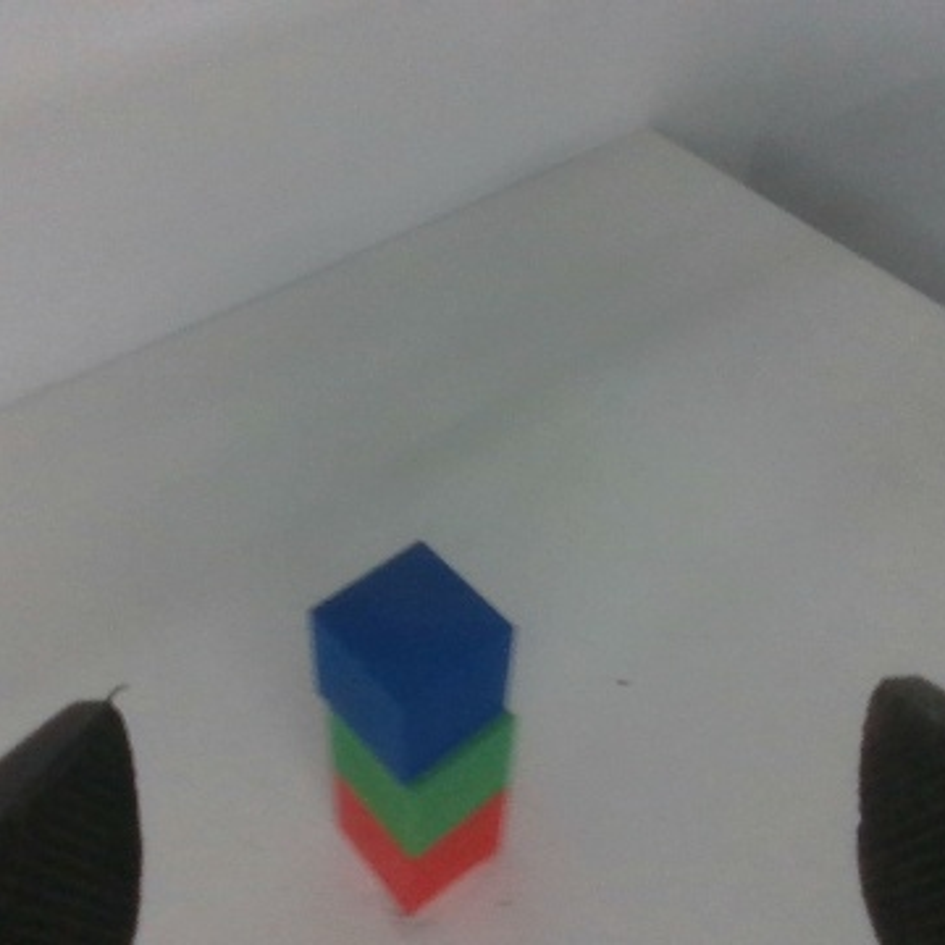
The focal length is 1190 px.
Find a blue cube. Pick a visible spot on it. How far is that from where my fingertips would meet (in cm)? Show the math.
Where the fingertips would meet: pixel (509, 764), depth ≈ 11.9 cm
Blue cube: pixel (410, 633), depth ≈ 38.7 cm
Forward = object depth - fingertip depth = 38.7 - 11.9 = 26.8 cm
Right of the fingertips ≈ -2.4 cm
Down from the fingertips ≈ 2.2 cm
Total distance = √(forward² + right² + down²) = √(26.8² + (-2.4)² + 2.2²) = 27.0 cm
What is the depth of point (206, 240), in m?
0.688
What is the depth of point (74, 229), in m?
0.626
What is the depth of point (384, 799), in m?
0.427
